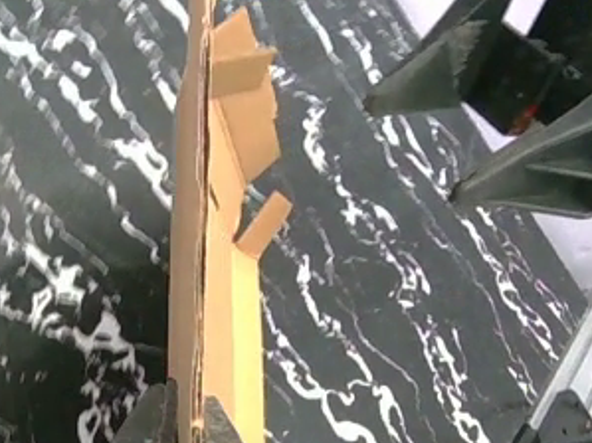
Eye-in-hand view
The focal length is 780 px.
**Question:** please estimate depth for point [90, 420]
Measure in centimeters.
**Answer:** 35.7cm

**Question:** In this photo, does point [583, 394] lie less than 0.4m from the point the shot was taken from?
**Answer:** no

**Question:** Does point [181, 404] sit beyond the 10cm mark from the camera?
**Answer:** yes

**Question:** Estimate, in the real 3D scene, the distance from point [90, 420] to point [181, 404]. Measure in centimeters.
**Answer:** 25.3cm

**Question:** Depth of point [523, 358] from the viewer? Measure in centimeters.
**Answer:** 65.8cm

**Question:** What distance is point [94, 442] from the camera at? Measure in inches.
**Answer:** 13.9in

